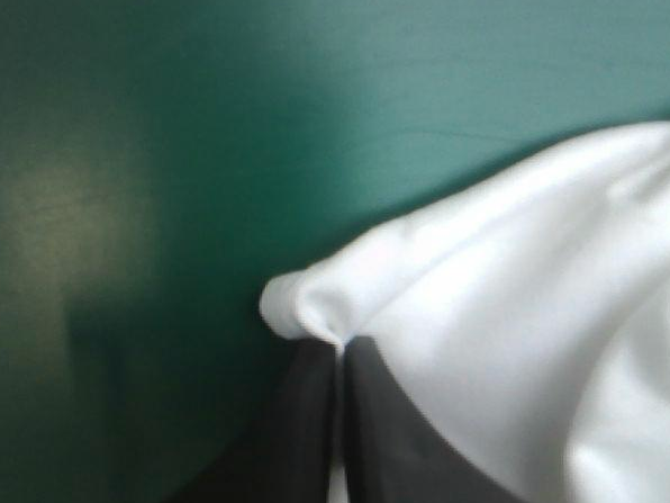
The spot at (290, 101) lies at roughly 11 cm from the camera.
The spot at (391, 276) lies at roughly 11 cm from the camera.
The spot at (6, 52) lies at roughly 10 cm from the camera.
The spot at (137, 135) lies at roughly 11 cm from the camera.
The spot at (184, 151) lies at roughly 11 cm from the camera.
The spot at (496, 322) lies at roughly 12 cm from the camera.
